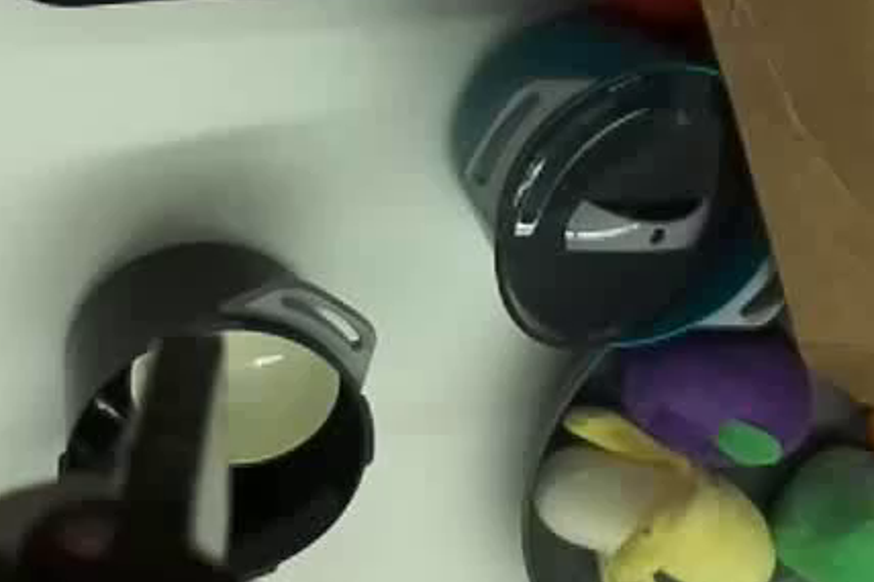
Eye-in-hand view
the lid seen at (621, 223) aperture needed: 3.7 inches
